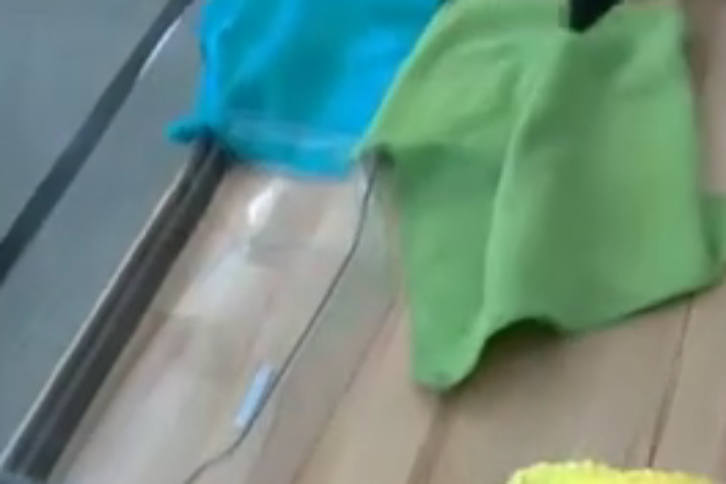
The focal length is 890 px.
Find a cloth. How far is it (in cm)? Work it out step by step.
Pixel: (312, 28)
Endpoints: (205, 11), (398, 66)
Span in pixels = sqrt((398 - 205)**2 + (66 - 11)**2) = 201 px
Real span ~ 15.5 cm
Distance = focal length * real span / span in pixels = 890 * 15.5 / 201 = 68.6 cm
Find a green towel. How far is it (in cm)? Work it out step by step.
Pixel: (567, 229)
Endpoints: (397, 213), (692, 100)
Span in pixels = sqrt((692 - 397)**2 + (213 - 100)**2) = 316 px
Real span ~ 21.8 cm
Distance = focal length * real span / span in pixels = 890 * 21.8 / 316 = 61.4 cm
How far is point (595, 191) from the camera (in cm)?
59.5
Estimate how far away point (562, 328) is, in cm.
54.8
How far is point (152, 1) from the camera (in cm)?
236.2
